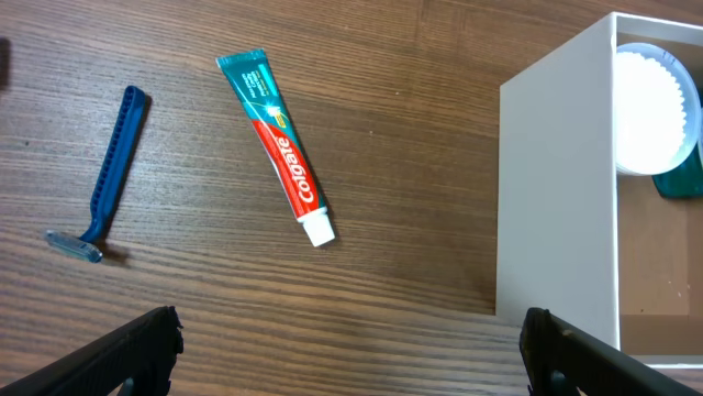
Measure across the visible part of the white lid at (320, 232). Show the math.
Real size ≈ 2.0 cm
Edge pixels: (313, 215), (325, 242)
Size in the image = sqrt((325 - 313)^2 + (242 - 215)^2) = 30 px
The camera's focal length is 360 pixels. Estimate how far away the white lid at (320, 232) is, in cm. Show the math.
Depth = focal length * real size / size in the image = 360 * 2.0 / 30 = 24.0 cm
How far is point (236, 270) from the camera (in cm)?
24.5
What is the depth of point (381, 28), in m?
0.28
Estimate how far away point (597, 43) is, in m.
0.19
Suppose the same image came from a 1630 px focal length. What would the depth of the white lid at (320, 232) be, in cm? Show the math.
Depth = focal length * real size / size in the image = 1630 * 2.0 / 30 = 108.7 cm
